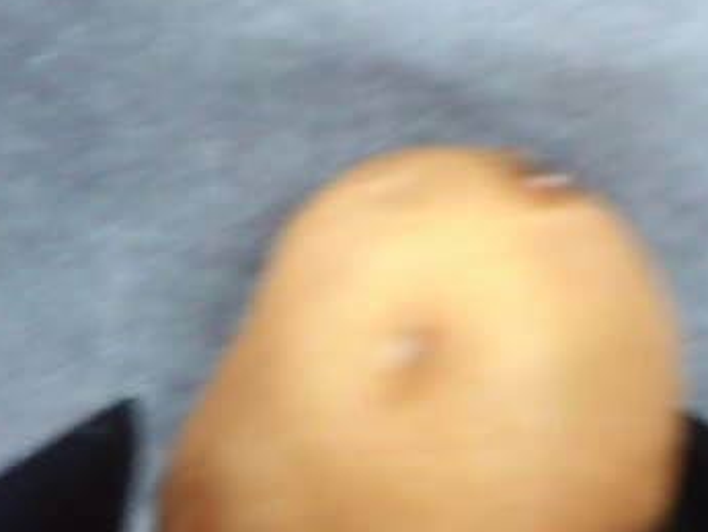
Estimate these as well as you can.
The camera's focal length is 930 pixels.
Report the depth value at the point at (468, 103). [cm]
about 14 cm
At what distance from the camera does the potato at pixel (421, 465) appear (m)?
about 0.09 m
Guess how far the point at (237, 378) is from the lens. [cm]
about 10 cm
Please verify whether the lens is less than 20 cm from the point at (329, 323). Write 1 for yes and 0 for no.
1
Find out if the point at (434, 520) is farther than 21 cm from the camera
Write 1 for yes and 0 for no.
0
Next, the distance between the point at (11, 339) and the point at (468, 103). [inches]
about 4 in
